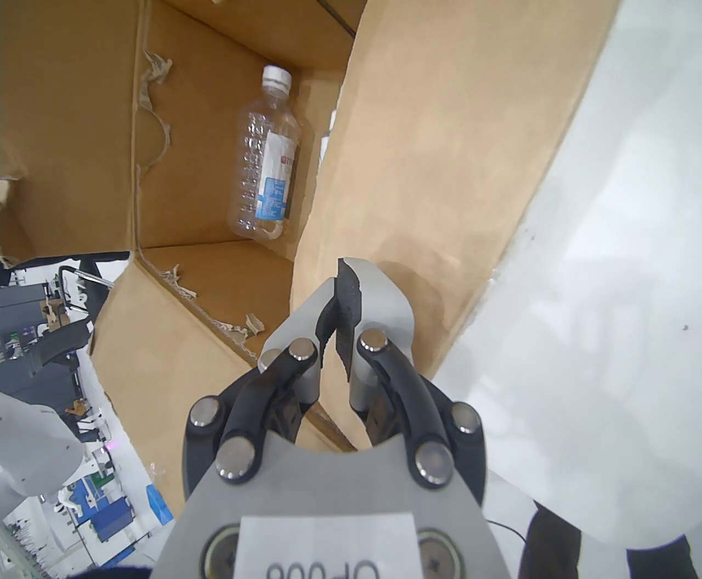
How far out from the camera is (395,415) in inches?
2.82

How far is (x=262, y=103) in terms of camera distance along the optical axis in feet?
0.907

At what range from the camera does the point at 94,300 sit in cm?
145.7

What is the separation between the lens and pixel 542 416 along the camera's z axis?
0.221 meters

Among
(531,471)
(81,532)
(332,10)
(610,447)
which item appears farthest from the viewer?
(81,532)

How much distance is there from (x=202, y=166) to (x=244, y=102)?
88 mm

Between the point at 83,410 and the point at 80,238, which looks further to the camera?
the point at 83,410

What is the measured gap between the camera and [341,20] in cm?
16.9

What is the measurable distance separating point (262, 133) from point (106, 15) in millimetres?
145

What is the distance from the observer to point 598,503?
20.1cm

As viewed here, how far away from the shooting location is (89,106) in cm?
18.6

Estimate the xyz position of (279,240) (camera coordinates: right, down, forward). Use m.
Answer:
(-0.081, -0.053, 0.356)

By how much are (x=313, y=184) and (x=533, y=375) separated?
29.6 centimetres

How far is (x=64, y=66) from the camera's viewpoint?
0.166 m

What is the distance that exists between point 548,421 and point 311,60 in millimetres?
405

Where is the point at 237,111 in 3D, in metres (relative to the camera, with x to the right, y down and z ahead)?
(-0.110, -0.184, 0.280)

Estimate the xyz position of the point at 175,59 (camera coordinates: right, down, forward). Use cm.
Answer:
(-14.2, -19.4, 21.7)

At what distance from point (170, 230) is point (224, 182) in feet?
0.254

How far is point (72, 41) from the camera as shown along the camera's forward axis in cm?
16.2

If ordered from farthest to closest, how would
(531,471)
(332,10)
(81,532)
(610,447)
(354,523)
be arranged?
(81,532) → (531,471) → (610,447) → (332,10) → (354,523)

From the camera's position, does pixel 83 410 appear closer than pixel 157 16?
No

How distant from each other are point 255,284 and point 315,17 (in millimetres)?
227
